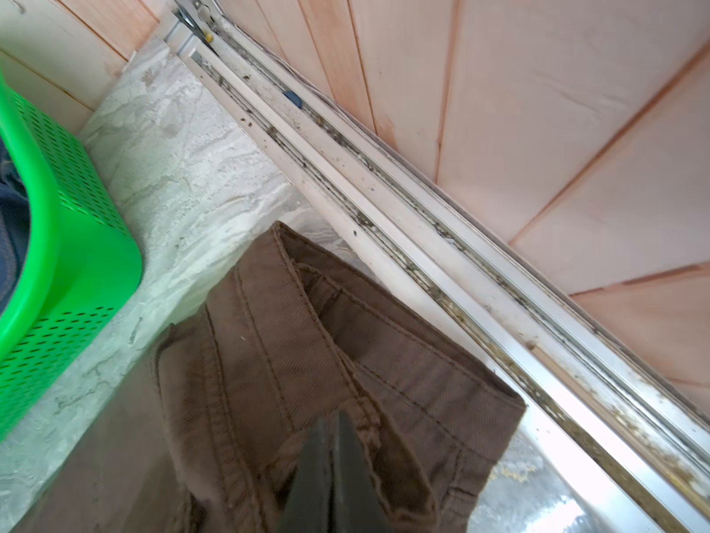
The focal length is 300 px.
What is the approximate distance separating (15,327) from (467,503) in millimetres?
256

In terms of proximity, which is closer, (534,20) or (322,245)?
(534,20)

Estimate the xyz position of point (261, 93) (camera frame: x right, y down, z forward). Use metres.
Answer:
(-0.099, -0.169, 0.299)

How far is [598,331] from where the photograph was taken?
0.216 meters

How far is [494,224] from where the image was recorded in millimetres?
223

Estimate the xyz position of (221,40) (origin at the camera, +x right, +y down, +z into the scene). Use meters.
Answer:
(-0.154, -0.243, 0.323)

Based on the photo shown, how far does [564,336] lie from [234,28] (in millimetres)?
419

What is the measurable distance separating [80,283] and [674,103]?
0.290 metres

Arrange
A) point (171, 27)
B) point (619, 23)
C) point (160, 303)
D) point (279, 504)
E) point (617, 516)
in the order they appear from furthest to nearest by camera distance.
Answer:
1. point (171, 27)
2. point (160, 303)
3. point (617, 516)
4. point (279, 504)
5. point (619, 23)

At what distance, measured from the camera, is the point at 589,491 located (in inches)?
6.62

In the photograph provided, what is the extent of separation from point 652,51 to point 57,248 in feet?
0.829

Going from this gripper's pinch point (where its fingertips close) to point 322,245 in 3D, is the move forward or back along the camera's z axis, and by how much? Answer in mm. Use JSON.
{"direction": "forward", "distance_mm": 116}

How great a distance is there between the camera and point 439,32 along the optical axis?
12.7 cm

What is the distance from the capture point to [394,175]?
25.7 cm

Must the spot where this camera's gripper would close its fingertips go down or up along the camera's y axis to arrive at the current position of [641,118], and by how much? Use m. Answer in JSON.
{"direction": "up", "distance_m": 0.090}

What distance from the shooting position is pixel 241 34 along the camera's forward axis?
318mm

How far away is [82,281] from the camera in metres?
0.184

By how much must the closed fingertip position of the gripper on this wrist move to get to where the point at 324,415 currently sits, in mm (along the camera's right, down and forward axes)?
(-3, 9, 31)

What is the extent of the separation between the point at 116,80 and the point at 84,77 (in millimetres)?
35

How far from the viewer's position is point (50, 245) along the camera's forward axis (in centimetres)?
14.6

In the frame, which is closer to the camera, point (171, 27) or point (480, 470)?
point (480, 470)

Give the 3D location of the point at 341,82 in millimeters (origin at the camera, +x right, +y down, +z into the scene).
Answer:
(-12, -140, 239)

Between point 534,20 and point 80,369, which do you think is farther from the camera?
point 80,369

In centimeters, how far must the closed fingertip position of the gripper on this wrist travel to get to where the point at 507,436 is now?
12.5

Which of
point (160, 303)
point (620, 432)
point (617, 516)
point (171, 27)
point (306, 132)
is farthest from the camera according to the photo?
point (171, 27)

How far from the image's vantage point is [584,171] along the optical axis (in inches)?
5.07

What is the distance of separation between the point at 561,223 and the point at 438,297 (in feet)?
0.262
